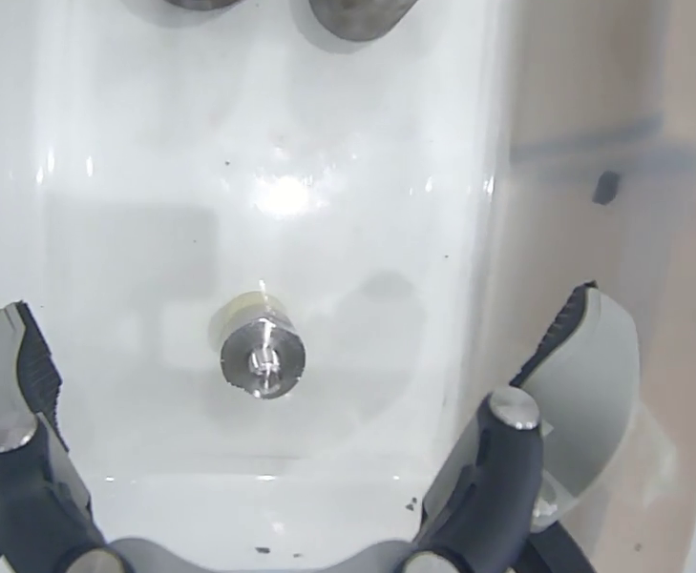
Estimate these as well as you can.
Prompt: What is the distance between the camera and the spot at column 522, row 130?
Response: approximately 17.4cm

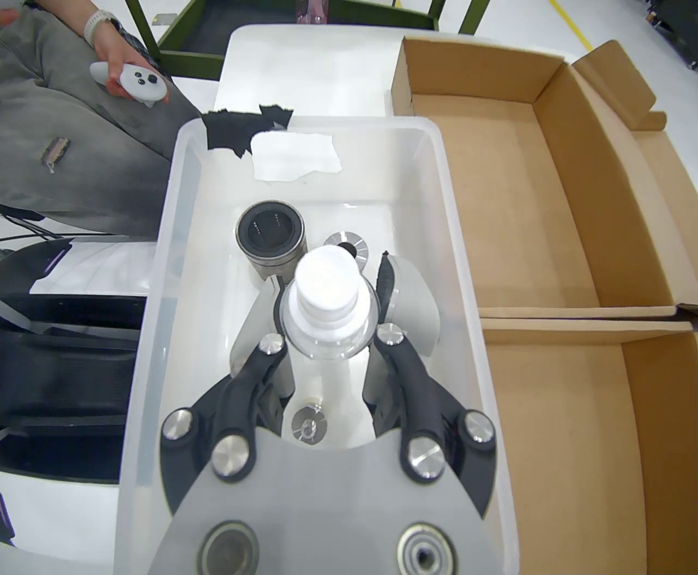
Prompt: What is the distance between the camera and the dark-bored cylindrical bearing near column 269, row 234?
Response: approximately 22.8cm

